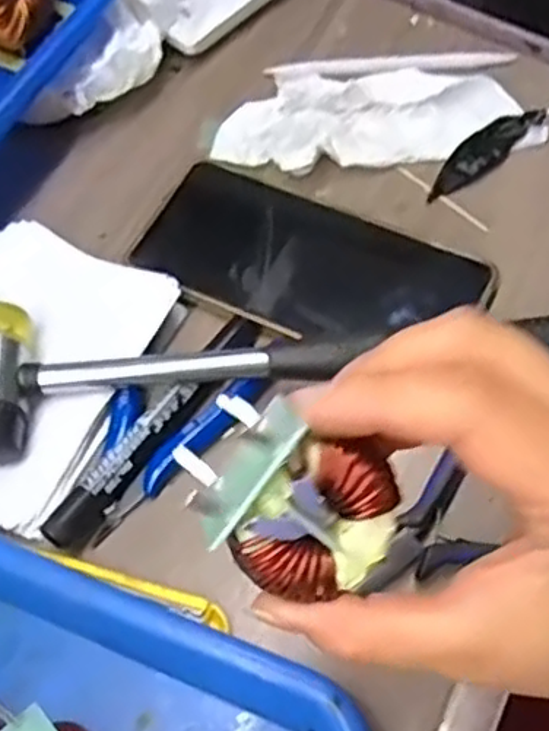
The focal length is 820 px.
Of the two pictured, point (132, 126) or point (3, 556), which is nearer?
point (3, 556)

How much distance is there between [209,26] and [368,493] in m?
0.359

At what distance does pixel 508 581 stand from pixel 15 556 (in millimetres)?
205

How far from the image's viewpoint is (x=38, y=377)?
0.354m

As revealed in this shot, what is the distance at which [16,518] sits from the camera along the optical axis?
34.3 cm

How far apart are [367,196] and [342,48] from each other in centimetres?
11.1

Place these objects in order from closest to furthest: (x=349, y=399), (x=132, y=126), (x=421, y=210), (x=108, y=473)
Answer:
(x=349, y=399)
(x=108, y=473)
(x=421, y=210)
(x=132, y=126)

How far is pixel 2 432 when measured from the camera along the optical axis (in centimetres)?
34.0

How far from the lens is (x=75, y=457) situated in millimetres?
355

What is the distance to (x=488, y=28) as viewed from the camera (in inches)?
19.03

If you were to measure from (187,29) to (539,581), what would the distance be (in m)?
0.389

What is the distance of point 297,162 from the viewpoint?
1.426 feet

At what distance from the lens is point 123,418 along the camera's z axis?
0.358m

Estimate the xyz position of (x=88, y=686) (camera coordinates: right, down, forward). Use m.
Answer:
(-0.072, 0.125, 0.303)

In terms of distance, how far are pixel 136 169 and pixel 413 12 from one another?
18.6 centimetres

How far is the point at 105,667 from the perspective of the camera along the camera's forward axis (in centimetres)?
30.7

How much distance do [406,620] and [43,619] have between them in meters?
0.182

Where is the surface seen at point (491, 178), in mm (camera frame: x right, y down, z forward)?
(108, -91, 428)

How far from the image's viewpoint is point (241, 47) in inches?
19.52

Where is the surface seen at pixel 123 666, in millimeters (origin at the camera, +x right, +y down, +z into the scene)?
(-59, 118, 307)

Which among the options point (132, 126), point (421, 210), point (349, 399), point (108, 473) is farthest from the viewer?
point (132, 126)

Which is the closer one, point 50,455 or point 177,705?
point 177,705

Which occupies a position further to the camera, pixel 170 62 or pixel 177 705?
pixel 170 62
